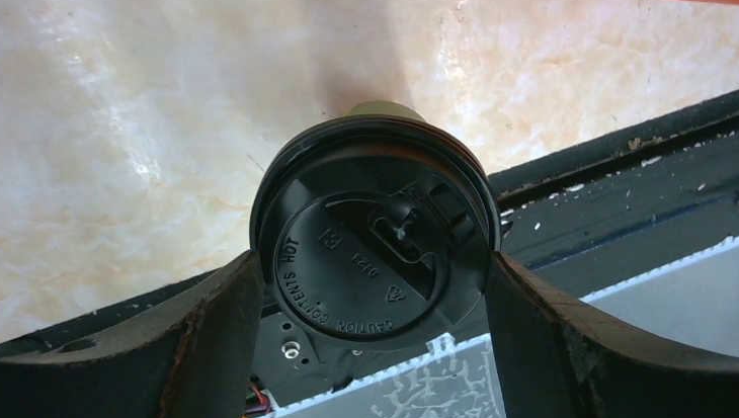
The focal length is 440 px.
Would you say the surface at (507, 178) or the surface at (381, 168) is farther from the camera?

surface at (507, 178)

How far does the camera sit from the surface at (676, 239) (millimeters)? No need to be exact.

371

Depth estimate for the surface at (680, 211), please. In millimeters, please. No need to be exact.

359

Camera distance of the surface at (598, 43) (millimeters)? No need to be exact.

269

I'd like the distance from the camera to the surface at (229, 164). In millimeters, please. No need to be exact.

254

